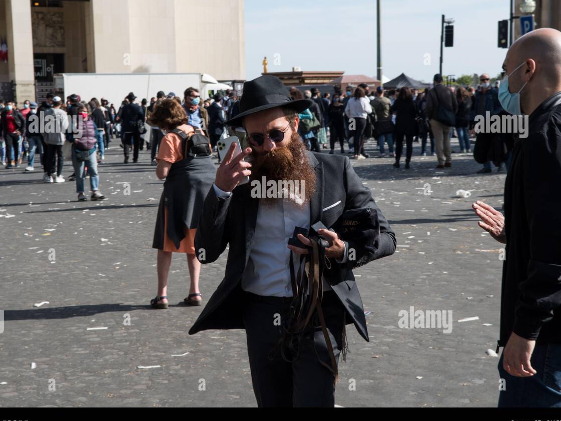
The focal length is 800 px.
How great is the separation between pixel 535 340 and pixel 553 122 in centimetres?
74

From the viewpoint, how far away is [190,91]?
1486cm

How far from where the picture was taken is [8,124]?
23.2 m

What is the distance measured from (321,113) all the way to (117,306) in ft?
49.7

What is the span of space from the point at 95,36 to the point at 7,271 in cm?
4424

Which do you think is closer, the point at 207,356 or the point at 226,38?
the point at 207,356

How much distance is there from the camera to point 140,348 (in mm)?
6071

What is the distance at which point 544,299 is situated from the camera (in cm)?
261

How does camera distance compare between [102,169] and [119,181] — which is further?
[102,169]

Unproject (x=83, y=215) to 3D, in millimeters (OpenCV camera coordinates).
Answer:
(-3304, 84, 13379)

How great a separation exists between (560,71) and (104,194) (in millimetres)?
13966

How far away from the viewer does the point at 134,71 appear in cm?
5362

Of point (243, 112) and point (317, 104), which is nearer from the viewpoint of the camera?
point (243, 112)

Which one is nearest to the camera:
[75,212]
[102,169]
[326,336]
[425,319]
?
[326,336]

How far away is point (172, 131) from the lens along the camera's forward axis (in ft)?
24.8

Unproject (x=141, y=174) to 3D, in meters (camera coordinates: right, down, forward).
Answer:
(-3.53, -0.91, 20.30)

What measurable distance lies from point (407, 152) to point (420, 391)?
14505 millimetres

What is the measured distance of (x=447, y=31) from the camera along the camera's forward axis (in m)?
43.1

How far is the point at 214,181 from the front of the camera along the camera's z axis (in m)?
3.21

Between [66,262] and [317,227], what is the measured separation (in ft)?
22.6

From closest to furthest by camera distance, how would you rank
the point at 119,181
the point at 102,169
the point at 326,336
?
the point at 326,336 → the point at 119,181 → the point at 102,169

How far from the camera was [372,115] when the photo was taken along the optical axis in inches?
857

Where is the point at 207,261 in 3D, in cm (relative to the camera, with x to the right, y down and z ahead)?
(-31, 22, 342)
